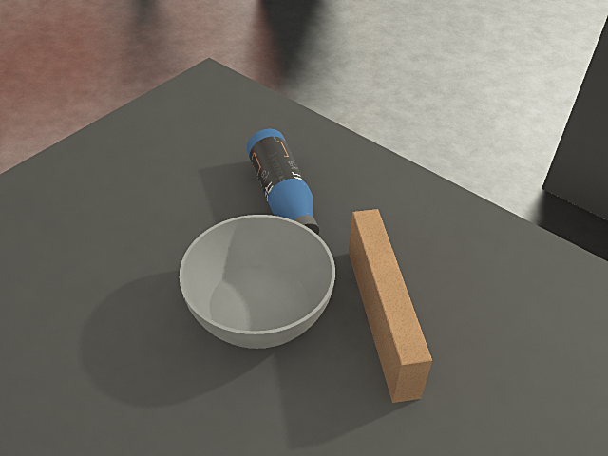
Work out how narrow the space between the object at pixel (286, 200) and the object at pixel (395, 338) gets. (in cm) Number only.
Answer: 3
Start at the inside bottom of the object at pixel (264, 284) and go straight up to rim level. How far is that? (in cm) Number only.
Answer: 5
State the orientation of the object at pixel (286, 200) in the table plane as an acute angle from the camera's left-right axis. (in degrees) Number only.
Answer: 72
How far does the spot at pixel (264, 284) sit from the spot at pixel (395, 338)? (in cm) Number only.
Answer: 17
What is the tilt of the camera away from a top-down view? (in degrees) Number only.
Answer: 44
